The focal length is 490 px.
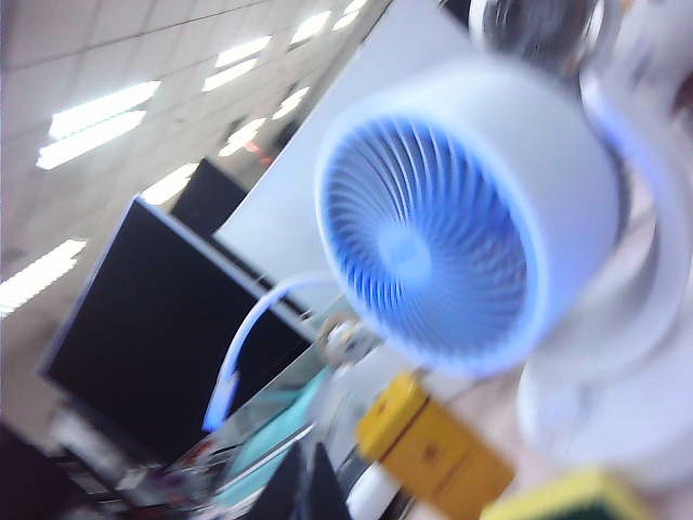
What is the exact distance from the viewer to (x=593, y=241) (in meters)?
0.288

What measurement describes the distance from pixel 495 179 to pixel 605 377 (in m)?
0.210

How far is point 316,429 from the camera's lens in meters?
0.753

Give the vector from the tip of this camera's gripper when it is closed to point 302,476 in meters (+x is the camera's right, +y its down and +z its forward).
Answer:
(0.000, 0.002, -0.008)

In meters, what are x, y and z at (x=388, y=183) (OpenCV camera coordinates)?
(0.023, -0.049, 0.323)

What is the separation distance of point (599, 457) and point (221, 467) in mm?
1185

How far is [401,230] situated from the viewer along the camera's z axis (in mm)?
334

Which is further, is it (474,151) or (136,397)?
(136,397)

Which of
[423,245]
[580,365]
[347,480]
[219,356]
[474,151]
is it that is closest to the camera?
[474,151]

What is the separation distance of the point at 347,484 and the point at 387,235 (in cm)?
39.0

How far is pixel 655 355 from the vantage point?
357 millimetres

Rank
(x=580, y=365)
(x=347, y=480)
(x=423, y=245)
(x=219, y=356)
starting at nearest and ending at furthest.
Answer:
1. (x=423, y=245)
2. (x=580, y=365)
3. (x=347, y=480)
4. (x=219, y=356)

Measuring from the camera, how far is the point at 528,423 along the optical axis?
1.399ft

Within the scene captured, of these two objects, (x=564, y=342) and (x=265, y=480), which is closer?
(x=564, y=342)

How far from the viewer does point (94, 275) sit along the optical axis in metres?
0.771

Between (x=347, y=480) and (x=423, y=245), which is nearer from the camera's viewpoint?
(x=423, y=245)

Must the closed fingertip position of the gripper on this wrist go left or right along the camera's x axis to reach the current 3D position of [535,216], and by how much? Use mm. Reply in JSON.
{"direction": "right", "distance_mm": 106}

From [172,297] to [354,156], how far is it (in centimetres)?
51.0

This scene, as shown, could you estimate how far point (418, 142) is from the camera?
0.965 feet

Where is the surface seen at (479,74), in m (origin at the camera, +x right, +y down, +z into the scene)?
(0.081, -0.118, 0.316)

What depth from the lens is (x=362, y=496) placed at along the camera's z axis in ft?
1.829

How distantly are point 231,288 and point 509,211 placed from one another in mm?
507

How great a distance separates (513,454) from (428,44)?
583 millimetres

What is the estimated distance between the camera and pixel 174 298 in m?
0.745

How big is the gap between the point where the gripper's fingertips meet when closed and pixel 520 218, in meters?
0.205

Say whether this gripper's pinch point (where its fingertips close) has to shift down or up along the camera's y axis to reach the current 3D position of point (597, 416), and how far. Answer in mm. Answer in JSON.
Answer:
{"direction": "down", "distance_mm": 80}

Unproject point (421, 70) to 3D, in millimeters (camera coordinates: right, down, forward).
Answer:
(107, -290, 764)
